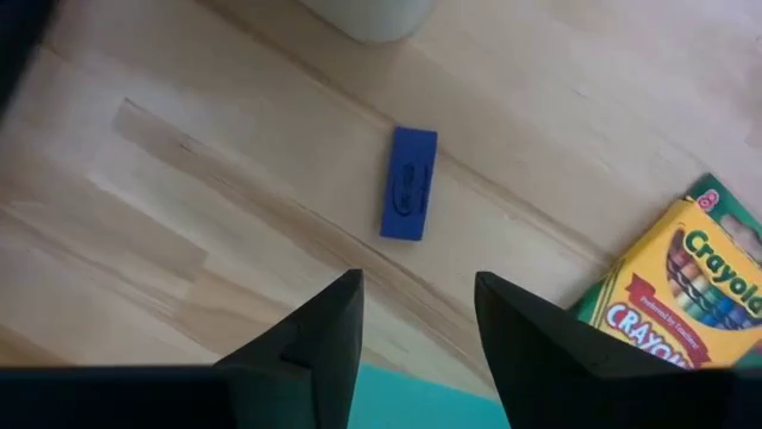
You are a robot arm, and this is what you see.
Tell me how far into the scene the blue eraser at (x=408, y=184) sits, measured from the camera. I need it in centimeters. 17.7 cm
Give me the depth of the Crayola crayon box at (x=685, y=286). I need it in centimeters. 17.4 cm
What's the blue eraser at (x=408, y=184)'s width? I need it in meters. 0.020 m
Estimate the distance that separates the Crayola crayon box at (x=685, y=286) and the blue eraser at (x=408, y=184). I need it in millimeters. 135 mm
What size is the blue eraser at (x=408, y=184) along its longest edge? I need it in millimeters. 50 mm
